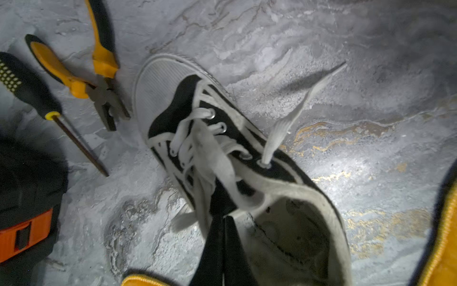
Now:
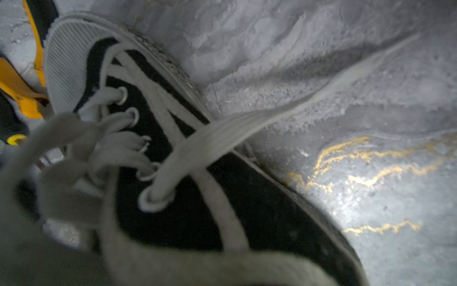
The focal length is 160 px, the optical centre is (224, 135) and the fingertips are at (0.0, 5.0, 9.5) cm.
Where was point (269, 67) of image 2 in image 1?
[269, 77]
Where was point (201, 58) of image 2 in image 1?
[225, 66]
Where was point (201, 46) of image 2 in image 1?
[225, 59]
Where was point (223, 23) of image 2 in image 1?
[242, 46]
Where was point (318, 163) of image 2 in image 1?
[296, 138]
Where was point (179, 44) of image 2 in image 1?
[210, 55]
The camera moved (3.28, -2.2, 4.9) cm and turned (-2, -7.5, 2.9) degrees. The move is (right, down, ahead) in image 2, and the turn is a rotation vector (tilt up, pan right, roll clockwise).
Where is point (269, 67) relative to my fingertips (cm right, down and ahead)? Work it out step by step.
Match in image 1: (269, 77)
Lens distortion: small
With the camera's turn undone = (269, 77) rotated by (2, 7.5, -2.9) degrees = (290, 65)
Disparity in x = 290 - 269 = 21 px
Pixels from centre = 290 - 224 = 66 px
Depth = (focal length · move right - pixels from centre · move ahead) / disparity = (160 · 3.28 - 66 · 4.9) / 21 = (524.8 - 323.4) / 21 = 201.4 / 21 = 9.6 cm
Right of the camera ≈ 2.7 cm
Down from the camera ≈ -3.8 cm
Offset = (right, down, depth) - fingertips = (2.7, -3.8, 9.6) - (0.0, 5.0, 9.5) = (2.7, -8.8, 0.1) cm
If I closed now, would that point be between the fingertips? no
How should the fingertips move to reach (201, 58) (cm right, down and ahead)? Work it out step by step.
Match in image 1: (225, 66)
Lens distortion: small
With the camera's turn undone = (225, 66) rotated by (2, 7.5, -2.9) degrees = (243, 58)
Disparity in x = 243 - 201 = 42 px
Pixels from centre = 243 - 224 = 19 px
Depth = (focal length · move right - pixels from centre · move ahead) / disparity = (160 · 3.28 - 19 · 4.9) / 42 = (524.8 - 93.1) / 42 = 431.7 / 42 = 10.3 cm
Right of the camera ≈ -1.5 cm
Down from the camera ≈ -4.6 cm
Offset = (right, down, depth) - fingertips = (-1.5, -4.6, 10.3) - (0.0, 5.0, 9.5) = (-1.5, -9.6, 0.8) cm
If I closed now, would that point be between the fingertips? no
